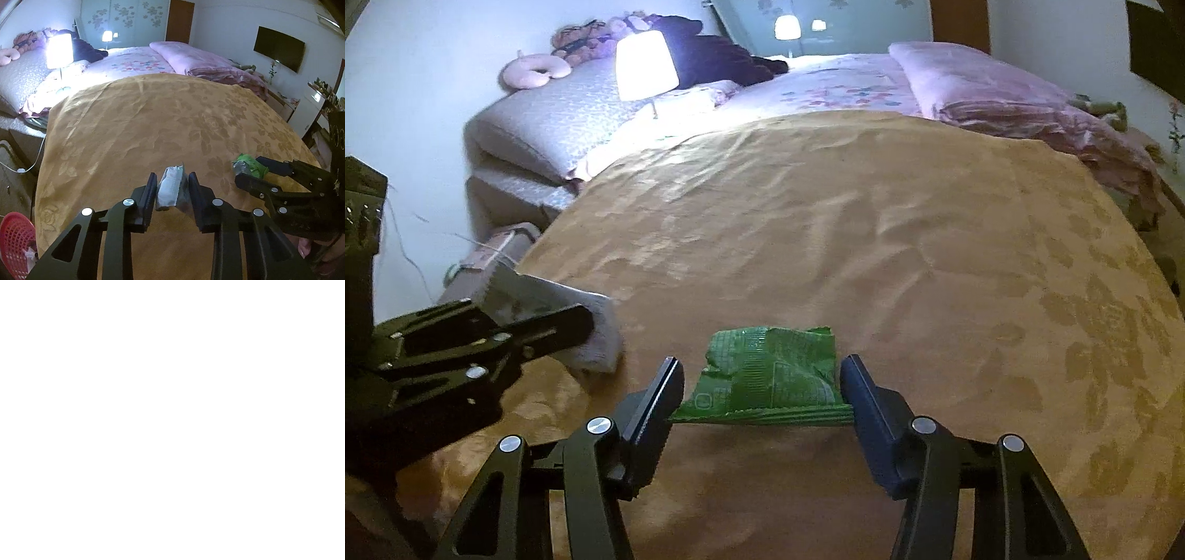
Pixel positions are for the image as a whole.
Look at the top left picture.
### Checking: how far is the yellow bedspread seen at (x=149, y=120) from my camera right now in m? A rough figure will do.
0.22 metres

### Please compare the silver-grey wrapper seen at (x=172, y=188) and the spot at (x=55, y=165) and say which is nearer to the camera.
The silver-grey wrapper seen at (x=172, y=188)

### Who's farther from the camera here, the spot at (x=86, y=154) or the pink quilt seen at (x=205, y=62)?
The pink quilt seen at (x=205, y=62)

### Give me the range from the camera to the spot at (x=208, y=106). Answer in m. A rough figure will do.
0.29 metres

